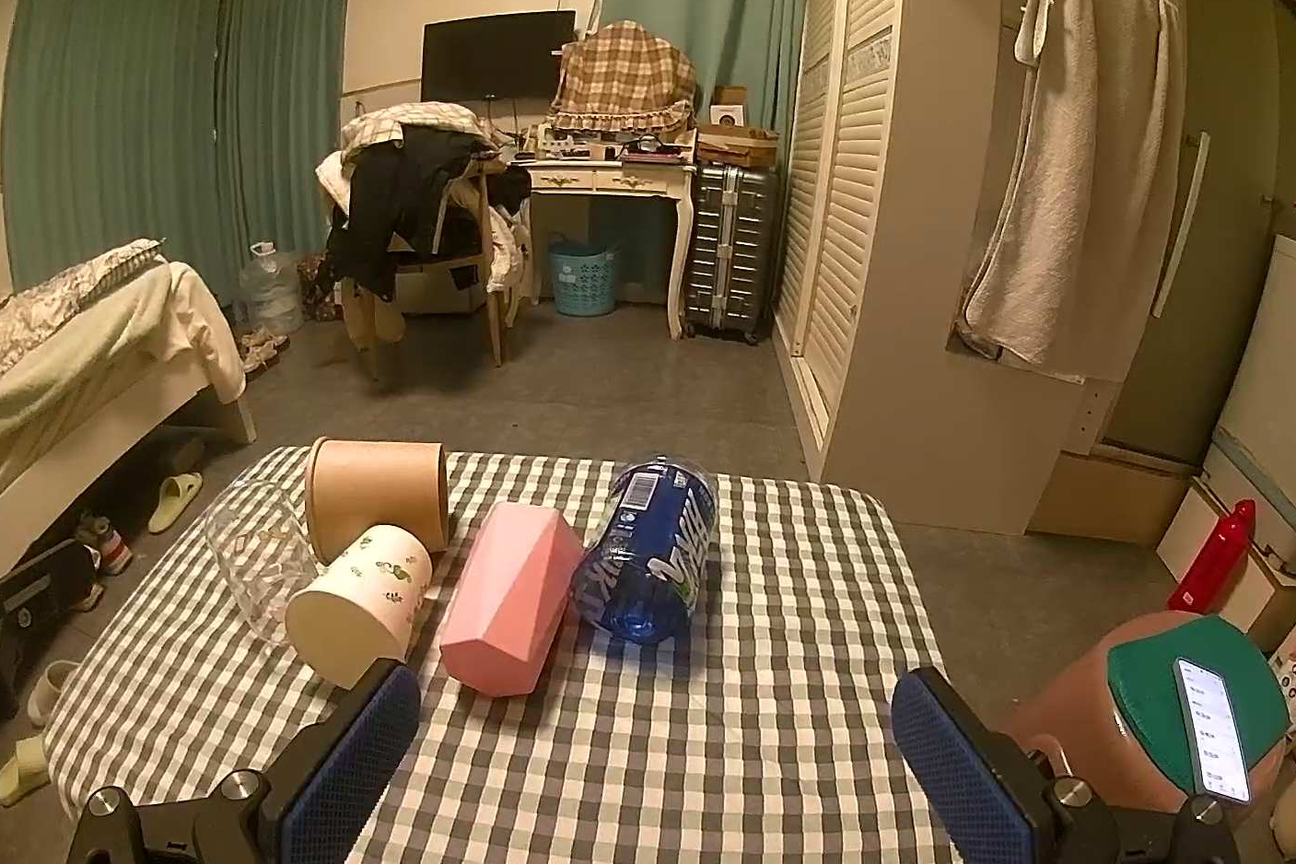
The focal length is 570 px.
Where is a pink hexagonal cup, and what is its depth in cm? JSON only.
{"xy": [507, 605], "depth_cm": 27.1}
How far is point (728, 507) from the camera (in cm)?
43.3
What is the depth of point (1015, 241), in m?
0.87
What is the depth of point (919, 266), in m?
0.95
